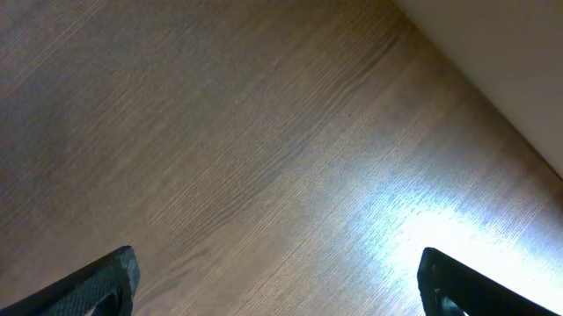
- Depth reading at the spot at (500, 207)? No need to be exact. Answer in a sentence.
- In this image, the depth of the spot at (500, 207) is roughly 367 mm.
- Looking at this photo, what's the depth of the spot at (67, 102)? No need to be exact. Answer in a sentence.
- From the viewpoint of this photo, the spot at (67, 102) is 313 mm away.
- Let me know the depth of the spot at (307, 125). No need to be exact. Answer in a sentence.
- Relative to the camera, the spot at (307, 125) sits at a depth of 341 mm.
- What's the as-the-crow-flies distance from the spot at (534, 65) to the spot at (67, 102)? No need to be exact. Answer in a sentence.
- From the spot at (534, 65) to the spot at (67, 102) it is 487 mm.
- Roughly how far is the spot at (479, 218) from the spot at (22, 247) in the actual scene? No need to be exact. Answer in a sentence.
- Between the spot at (479, 218) and the spot at (22, 247), the distance is 540 mm.
